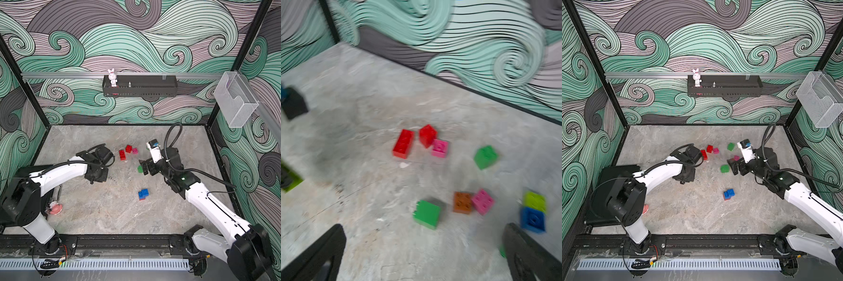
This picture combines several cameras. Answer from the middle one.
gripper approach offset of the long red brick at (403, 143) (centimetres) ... 27
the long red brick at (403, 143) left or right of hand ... left
